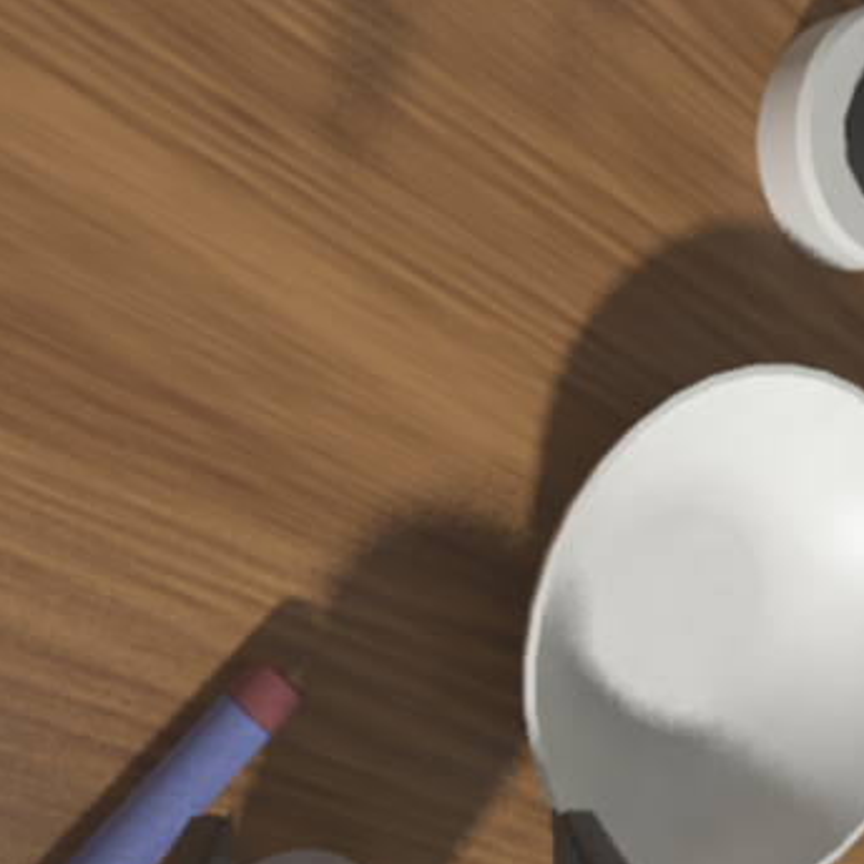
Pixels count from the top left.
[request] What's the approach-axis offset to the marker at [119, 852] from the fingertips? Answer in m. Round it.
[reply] 0.10 meters.
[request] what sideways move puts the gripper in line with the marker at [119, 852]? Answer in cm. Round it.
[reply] 7 centimeters to the left.
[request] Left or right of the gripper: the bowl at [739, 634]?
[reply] Right.
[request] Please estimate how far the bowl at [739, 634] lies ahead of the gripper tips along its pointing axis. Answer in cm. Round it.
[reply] 19 centimeters.
